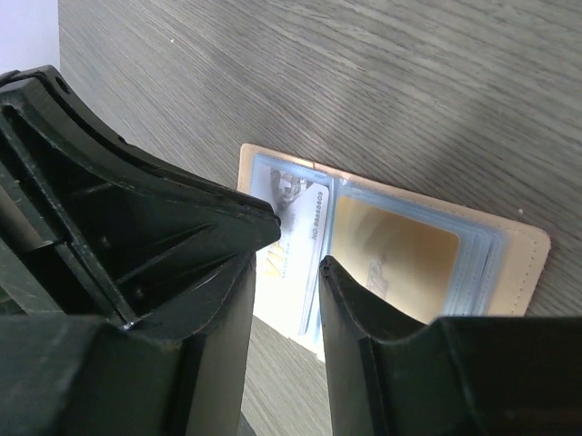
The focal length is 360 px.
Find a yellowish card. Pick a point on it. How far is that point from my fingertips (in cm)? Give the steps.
Where the fingertips would meet: pixel (285, 260), depth ≈ 14.9 cm
Yellowish card: pixel (398, 256), depth ≈ 15.2 cm
Forward = object depth − fingertip depth = 15.2 − 14.9 = 0.3 cm
Right of the fingertips ≈ 4.8 cm
Down from the fingertips ≈ -0.1 cm
Straight-line distance = √(forward² + right² + down²) = √(0.3² + 4.8² + (-0.1)²) = 4.8 cm
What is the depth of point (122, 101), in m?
0.327
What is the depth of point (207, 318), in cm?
7.9
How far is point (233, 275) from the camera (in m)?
0.112
